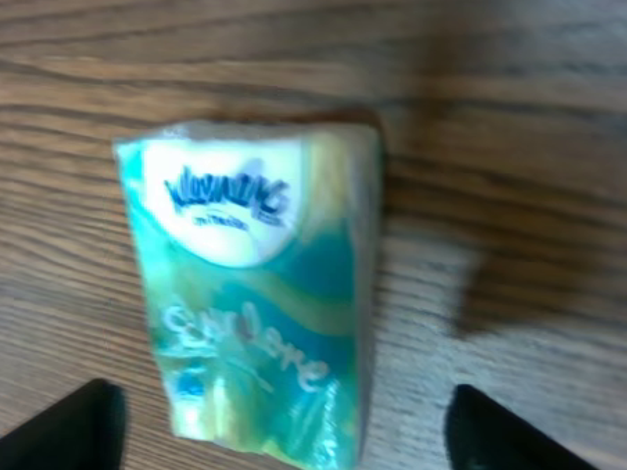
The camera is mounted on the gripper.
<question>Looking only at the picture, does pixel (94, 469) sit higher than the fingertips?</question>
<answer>no</answer>
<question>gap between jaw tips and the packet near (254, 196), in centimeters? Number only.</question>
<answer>4.5</answer>
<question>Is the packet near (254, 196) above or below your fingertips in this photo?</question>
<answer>above</answer>
